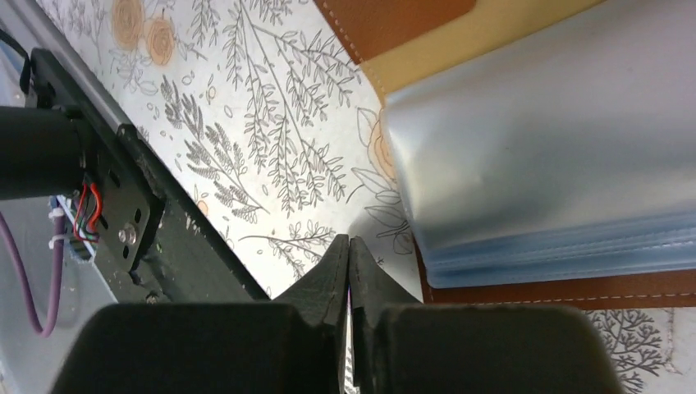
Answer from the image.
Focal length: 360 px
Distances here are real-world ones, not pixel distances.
Query: Give an estimate of the distance between the point at <239, 283> and the point at <466, 52>.
Result: 16.0 cm
Query: between the point at <153, 137> and the point at <485, 129> which is further from camera
Result: the point at <153, 137>
Query: In terms of depth, which comes first from the camera: the point at <239, 283> or the point at <488, 366>?
Result: the point at <488, 366>
Query: Tell me the distance from the viewpoint to the point at <647, 325>.
Result: 10.3 cm
Query: From this vantage point, how far off is the point at <466, 52>?
Result: 11.0 cm
Query: How far apart are the point at <485, 129> and the point at <153, 137> in real space, point to point?
Result: 20.8 cm
Query: What's the camera depth reading for the point at <488, 75>?
Result: 10.4 cm
Query: What's the as-the-crow-flies distance from the point at <647, 325> to the point at <488, 75>?
Result: 8.7 cm
